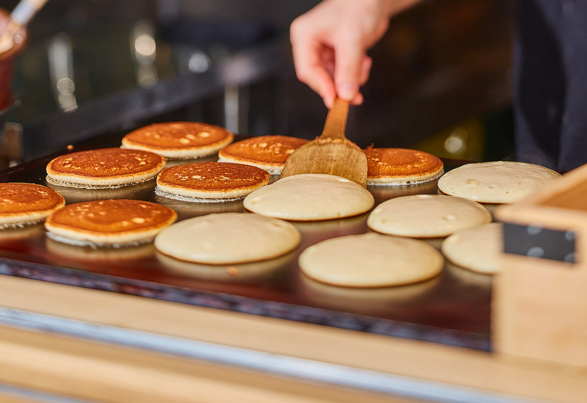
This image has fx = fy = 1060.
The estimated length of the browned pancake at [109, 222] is 10.1 centimeters.
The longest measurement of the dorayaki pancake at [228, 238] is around 10.8 centimeters.
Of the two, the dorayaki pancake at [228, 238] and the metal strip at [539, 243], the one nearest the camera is the metal strip.
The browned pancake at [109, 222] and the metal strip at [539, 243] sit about 34.5 centimeters from each other.
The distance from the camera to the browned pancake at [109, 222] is 80.6 centimeters.
